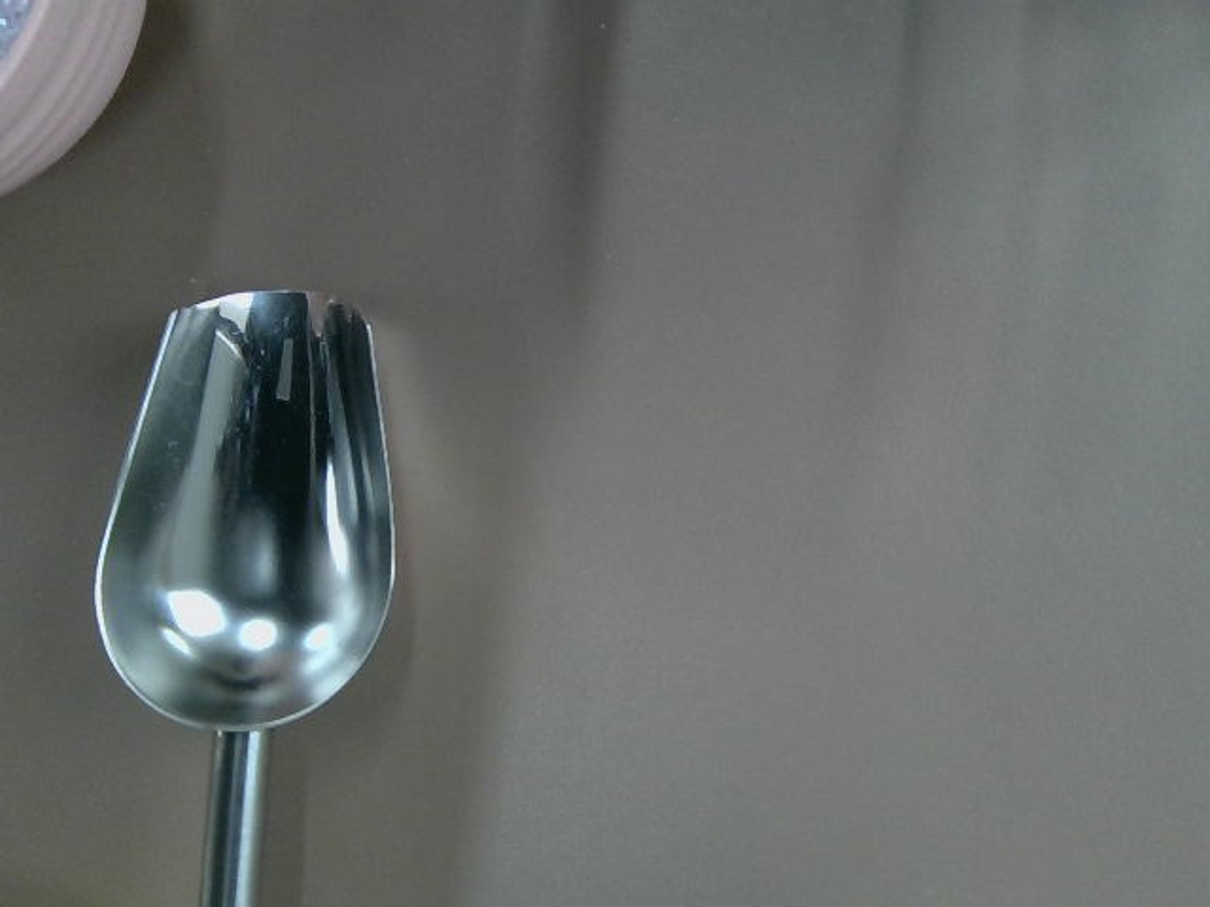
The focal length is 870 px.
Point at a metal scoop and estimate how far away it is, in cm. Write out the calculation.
Position in the image: (246, 571)
Opposite edges: (101, 558), (378, 631)
Span in the image = √((378 - 101)² + (631 - 558)²) = 286 px
Real span ≈ 9.2 cm
Depth = focal length × real span / span in the image = 870 × 9.2 / 286 = 28.0 cm
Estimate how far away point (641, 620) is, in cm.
31.2
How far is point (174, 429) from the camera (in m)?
0.288
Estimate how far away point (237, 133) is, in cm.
30.5
